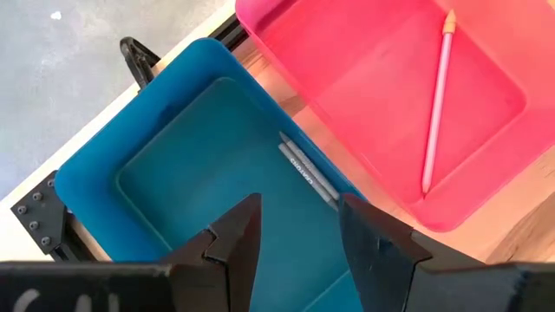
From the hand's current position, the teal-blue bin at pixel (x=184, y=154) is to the left.
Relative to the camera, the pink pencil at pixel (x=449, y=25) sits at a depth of 10.9 in.
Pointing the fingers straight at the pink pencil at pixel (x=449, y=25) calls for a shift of 6.2 in right and 3.4 in up.
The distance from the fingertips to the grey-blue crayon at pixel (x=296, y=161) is 6.8 in.
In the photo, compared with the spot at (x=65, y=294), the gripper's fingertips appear higher.
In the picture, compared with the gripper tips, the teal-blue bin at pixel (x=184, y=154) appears higher.
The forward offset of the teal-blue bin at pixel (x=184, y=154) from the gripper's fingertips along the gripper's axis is 7.1 in.
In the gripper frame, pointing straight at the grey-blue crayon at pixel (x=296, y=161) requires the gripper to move down.
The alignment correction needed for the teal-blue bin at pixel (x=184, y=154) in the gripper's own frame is 4.4 in left and 1.6 in down.
